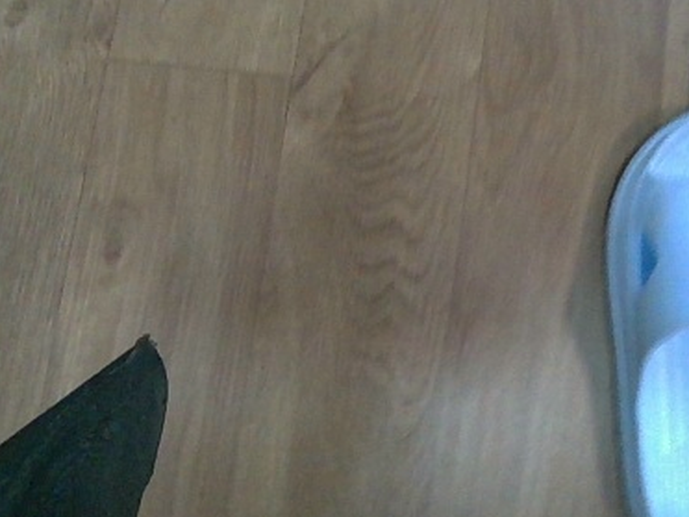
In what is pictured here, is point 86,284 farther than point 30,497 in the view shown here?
Yes

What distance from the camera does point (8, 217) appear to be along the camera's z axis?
1.366 feet

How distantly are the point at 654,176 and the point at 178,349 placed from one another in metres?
0.27

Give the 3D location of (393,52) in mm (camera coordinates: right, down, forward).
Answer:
(28, -117, 414)

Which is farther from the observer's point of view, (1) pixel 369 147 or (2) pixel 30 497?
(1) pixel 369 147

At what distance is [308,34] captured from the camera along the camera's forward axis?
16.41 inches

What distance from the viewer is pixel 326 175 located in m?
0.41

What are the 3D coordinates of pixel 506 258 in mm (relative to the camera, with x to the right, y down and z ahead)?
(89, 0, 400)

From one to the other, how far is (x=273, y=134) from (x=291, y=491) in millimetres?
192

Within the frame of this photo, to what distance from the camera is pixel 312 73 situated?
41.5 cm

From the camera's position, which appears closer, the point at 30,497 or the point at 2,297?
the point at 30,497

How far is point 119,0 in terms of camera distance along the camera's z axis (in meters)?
0.42

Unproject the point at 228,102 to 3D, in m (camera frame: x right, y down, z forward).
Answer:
(-0.065, -0.088, 0.416)

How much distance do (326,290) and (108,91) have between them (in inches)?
6.54

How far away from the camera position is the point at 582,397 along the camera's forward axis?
39.0cm

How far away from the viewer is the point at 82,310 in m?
0.41

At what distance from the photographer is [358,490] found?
39.4 cm

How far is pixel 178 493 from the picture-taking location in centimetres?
39.9

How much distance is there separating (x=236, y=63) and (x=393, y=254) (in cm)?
14.0

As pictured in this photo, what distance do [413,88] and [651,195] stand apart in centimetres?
14.1

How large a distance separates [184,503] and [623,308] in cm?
25.0
